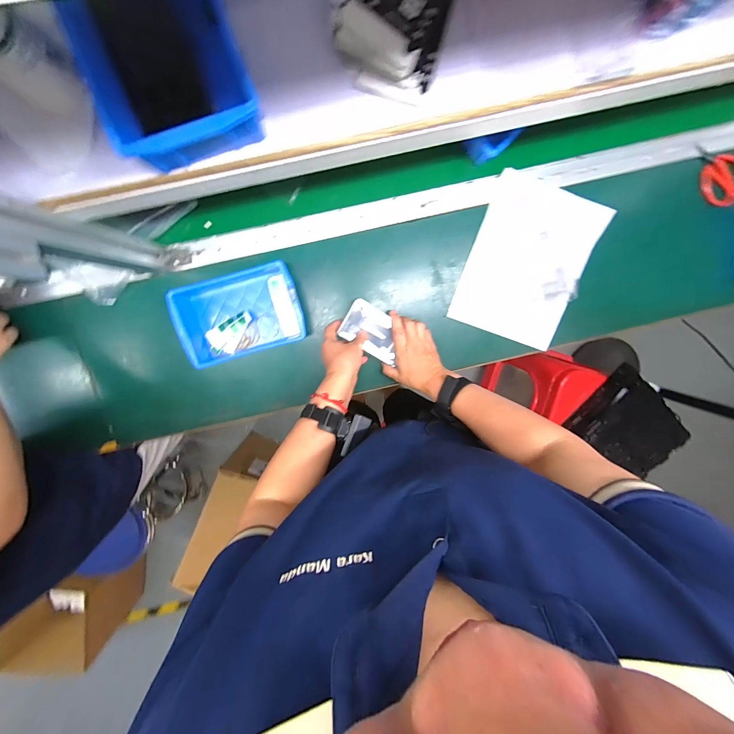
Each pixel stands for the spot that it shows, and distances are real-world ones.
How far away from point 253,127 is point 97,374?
0.555m

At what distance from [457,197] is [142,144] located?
494 millimetres

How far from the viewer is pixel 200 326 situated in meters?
0.576

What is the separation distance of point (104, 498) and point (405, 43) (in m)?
0.842

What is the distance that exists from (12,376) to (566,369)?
4.273ft

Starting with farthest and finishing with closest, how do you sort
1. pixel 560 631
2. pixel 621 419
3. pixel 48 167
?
pixel 621 419, pixel 48 167, pixel 560 631

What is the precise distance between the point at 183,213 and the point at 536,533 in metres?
0.653

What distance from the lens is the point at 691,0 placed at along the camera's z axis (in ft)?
0.962

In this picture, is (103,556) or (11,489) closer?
(11,489)

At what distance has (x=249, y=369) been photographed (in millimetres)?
648

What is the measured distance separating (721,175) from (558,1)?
54.4cm

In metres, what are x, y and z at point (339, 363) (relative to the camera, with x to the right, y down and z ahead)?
(-0.043, -0.005, 0.486)

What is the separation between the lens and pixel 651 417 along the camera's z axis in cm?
85.2

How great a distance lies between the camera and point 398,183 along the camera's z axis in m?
0.631

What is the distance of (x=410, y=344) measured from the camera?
0.548 m

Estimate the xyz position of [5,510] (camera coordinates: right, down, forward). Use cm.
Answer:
(-46.4, 18.4, 39.9)

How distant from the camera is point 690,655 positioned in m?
0.160

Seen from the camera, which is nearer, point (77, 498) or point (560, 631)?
point (560, 631)

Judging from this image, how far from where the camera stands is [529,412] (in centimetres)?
42.4

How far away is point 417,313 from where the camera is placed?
59.9 centimetres

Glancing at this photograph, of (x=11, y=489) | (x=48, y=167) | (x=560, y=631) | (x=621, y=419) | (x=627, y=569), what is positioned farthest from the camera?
(x=621, y=419)

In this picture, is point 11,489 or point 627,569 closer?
point 627,569

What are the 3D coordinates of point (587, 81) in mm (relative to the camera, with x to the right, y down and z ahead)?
(244, -317, 345)
